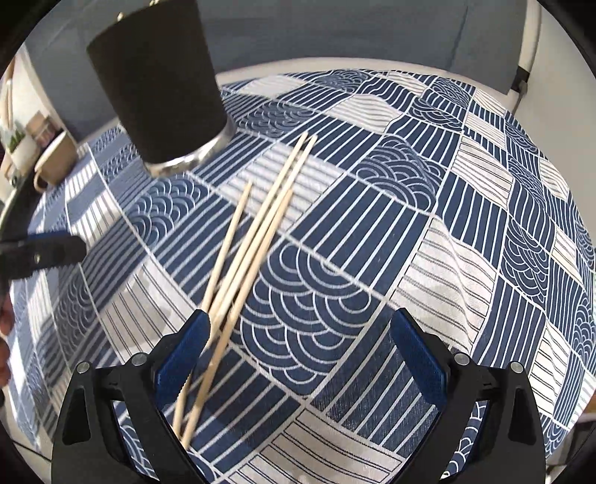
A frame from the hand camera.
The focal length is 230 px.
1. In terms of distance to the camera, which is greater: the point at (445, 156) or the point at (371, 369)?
point at (445, 156)
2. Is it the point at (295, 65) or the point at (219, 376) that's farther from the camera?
point at (295, 65)
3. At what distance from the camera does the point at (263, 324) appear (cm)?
12.5
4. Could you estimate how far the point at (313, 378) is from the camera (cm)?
10.8
